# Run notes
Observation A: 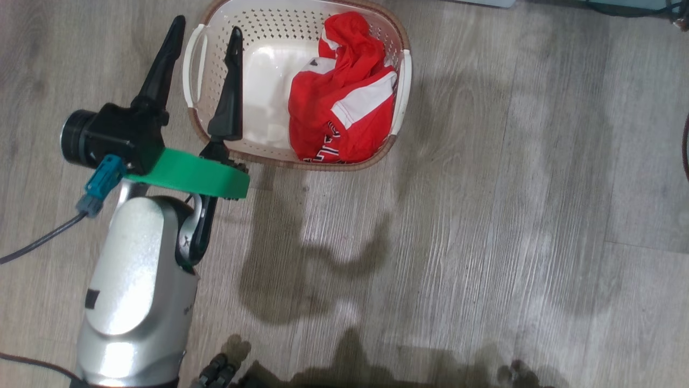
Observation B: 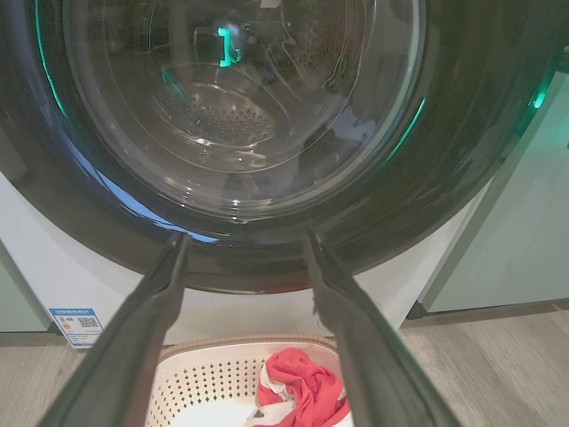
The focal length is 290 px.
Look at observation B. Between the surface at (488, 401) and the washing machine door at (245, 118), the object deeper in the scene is the surface at (488, 401).
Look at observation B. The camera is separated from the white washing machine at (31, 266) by 35.6cm.
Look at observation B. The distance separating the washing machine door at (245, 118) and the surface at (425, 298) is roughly 46.1cm.
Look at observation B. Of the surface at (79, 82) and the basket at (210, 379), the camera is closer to the surface at (79, 82).
